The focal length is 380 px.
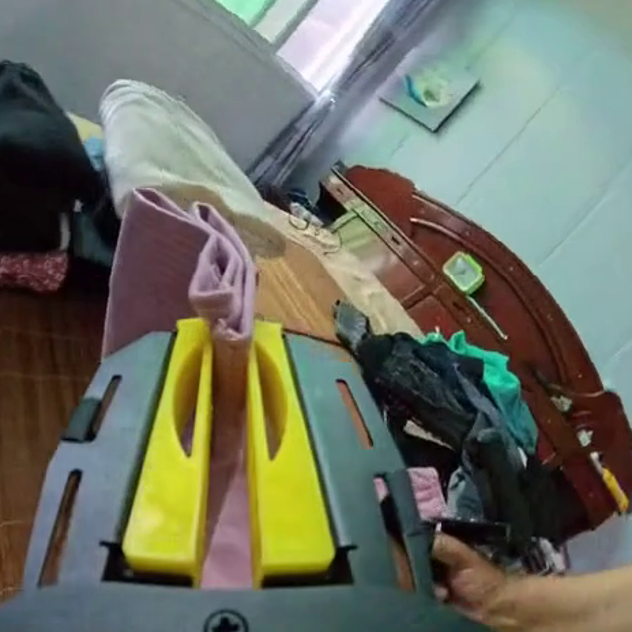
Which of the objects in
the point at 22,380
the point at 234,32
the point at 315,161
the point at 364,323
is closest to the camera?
the point at 22,380

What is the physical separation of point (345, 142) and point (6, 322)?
3170 millimetres

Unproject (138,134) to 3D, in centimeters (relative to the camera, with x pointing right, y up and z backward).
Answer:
(-31.3, 34.5, -61.5)

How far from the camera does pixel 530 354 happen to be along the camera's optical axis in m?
1.99

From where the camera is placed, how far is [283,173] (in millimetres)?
3222

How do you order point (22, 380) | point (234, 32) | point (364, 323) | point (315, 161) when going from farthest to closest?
point (315, 161)
point (234, 32)
point (364, 323)
point (22, 380)

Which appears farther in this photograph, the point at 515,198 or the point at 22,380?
the point at 515,198

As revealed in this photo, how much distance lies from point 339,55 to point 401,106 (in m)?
0.66

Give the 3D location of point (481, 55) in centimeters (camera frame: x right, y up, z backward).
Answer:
(137.5, 196.2, -249.6)

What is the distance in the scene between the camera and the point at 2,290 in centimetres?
51.7

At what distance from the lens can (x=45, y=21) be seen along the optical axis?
146.4 cm

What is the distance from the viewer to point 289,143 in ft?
10.05

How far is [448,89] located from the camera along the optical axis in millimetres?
2634

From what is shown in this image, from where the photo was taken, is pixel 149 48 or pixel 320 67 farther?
pixel 320 67

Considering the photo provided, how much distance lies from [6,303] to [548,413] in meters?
2.23

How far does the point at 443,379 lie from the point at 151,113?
137.3cm

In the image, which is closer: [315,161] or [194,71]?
[194,71]

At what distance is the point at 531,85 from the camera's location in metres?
2.28

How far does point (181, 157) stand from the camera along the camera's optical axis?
67.6 cm

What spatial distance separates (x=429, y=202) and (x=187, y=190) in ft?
7.49

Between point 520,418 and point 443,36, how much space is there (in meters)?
2.90

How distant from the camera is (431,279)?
2345 millimetres

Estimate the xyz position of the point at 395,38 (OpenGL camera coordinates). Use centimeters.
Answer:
(77.2, 225.4, -273.1)
